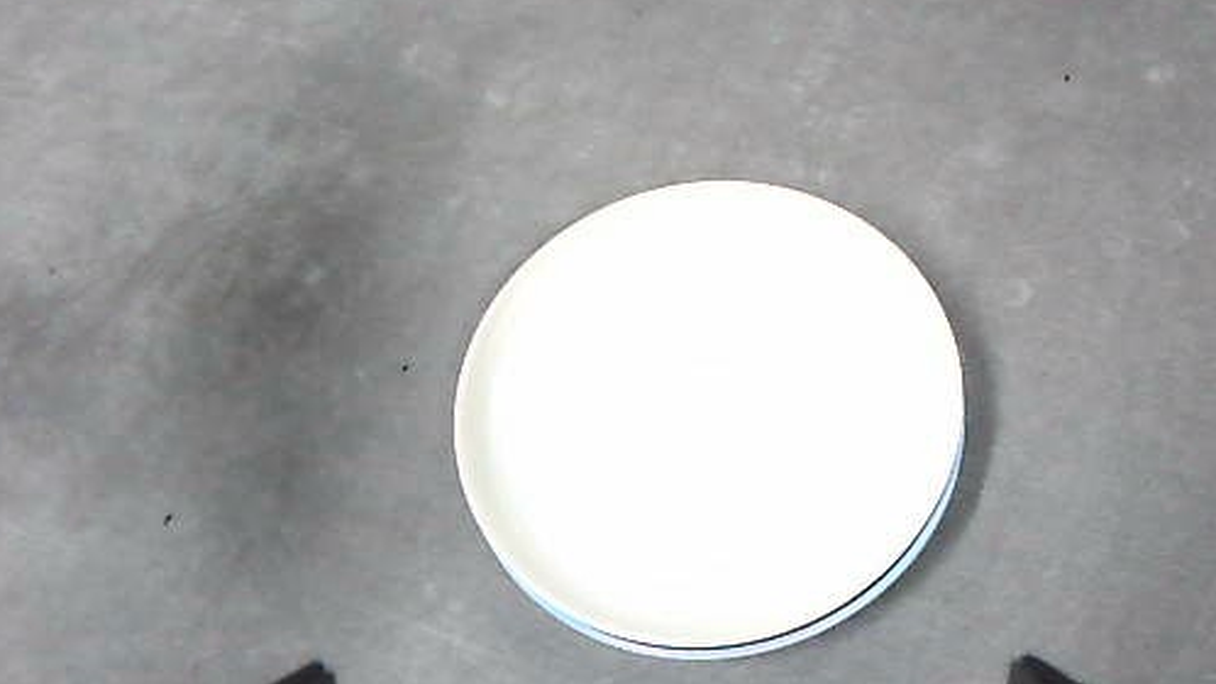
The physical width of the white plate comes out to 208 mm.
